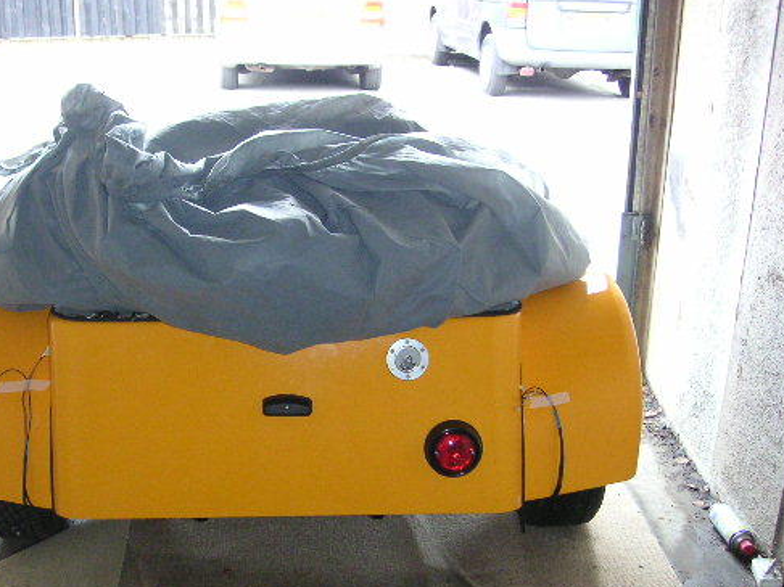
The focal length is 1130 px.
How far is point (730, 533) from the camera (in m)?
2.88
